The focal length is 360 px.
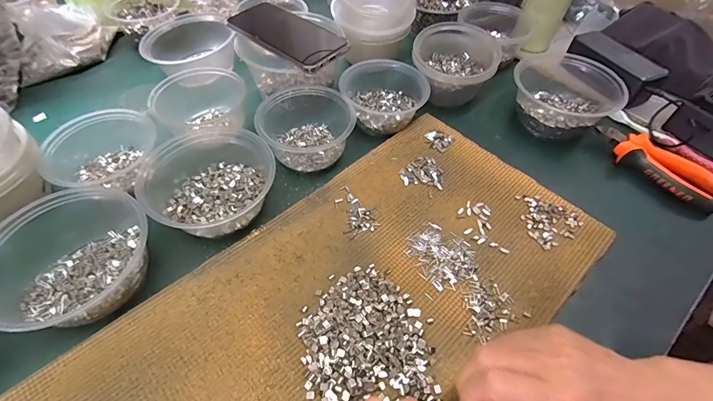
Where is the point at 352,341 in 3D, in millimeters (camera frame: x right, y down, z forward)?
(-3, 119, 305)

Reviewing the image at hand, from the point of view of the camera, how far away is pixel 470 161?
17.76 inches

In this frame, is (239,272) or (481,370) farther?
(239,272)

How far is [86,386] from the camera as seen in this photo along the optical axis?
29.2cm

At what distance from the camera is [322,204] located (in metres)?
0.410

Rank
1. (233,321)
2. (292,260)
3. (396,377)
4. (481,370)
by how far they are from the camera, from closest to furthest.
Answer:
1. (481,370)
2. (396,377)
3. (233,321)
4. (292,260)

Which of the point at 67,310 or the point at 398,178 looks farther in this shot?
the point at 398,178

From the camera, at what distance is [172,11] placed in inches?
23.31

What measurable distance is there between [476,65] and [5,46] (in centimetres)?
65.4

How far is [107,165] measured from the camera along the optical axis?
0.427m

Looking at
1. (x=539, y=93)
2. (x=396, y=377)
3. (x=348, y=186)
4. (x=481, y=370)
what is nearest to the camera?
(x=481, y=370)

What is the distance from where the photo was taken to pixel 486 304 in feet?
1.103

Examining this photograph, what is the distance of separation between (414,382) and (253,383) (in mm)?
132

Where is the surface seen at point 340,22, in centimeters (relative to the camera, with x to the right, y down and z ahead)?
(-2.3, -25.6, 52.1)

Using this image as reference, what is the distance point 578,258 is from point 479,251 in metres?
0.100

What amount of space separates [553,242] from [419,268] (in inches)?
5.74

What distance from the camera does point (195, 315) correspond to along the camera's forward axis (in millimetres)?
331

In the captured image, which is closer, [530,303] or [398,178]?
[530,303]

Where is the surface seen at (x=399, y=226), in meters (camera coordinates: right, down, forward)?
(0.047, 0.028, 0.393)

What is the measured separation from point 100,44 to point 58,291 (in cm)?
43.6

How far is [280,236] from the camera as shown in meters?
0.385

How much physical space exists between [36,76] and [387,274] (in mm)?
592

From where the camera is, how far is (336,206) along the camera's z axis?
0.409 metres
